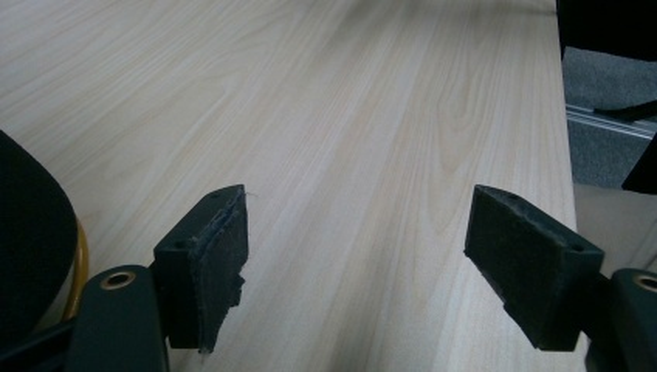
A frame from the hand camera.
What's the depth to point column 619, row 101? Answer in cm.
around 131.5 cm
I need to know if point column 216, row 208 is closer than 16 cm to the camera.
yes
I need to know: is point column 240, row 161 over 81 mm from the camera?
yes
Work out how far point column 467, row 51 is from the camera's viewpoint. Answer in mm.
around 277 mm
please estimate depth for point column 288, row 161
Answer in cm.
around 20.0 cm
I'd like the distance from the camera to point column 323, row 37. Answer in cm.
around 28.7 cm
